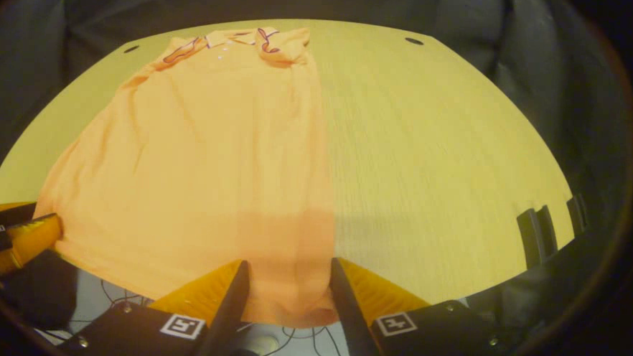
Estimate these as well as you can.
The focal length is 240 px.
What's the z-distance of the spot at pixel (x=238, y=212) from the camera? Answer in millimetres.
The z-distance from the camera to the spot at pixel (x=238, y=212) is 167 millimetres.

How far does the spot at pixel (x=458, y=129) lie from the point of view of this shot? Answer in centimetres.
The range from the camera to the spot at pixel (x=458, y=129) is 25.7 centimetres.

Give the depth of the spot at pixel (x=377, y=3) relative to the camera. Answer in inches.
Along the camera's viewing axis, the spot at pixel (x=377, y=3) is 19.3 inches out.

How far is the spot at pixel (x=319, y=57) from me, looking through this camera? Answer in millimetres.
In camera coordinates, the spot at pixel (x=319, y=57) has a depth of 341 millimetres.

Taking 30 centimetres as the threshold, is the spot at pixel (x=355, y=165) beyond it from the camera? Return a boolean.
false

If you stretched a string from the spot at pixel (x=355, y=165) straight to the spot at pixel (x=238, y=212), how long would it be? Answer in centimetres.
The vector from the spot at pixel (x=355, y=165) to the spot at pixel (x=238, y=212) has a length of 11.1 centimetres.

